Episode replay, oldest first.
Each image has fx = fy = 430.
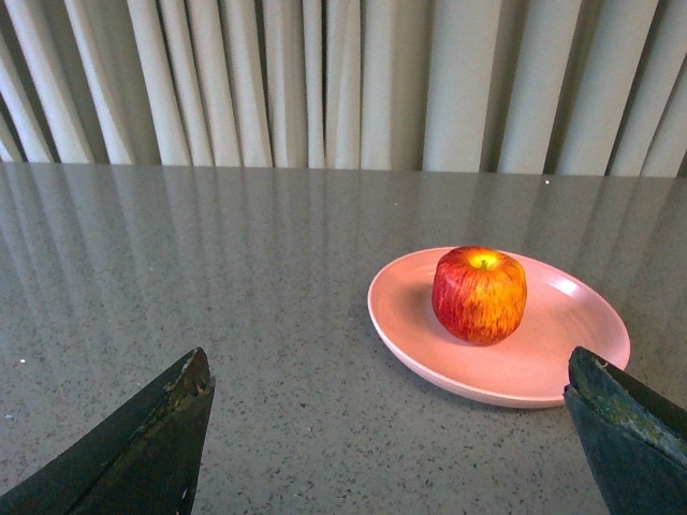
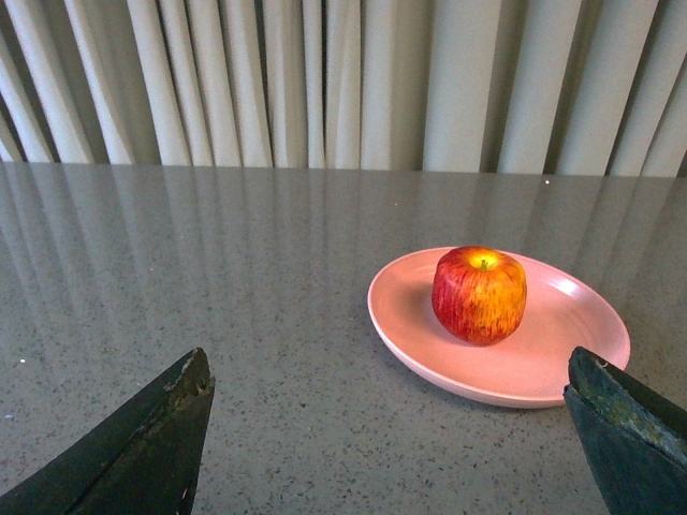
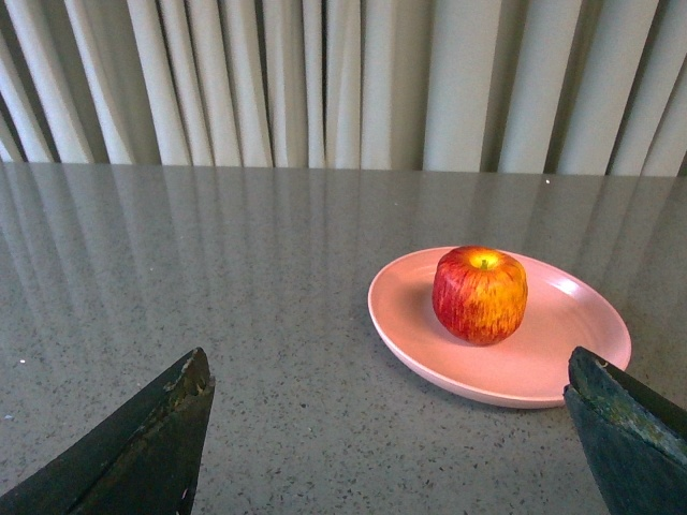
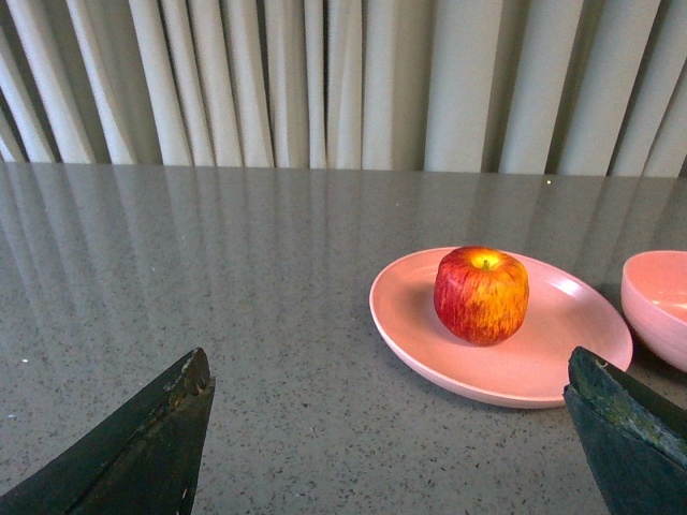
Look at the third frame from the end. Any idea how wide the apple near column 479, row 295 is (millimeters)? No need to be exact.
Side to side, the width of the apple near column 479, row 295 is about 67 millimeters.
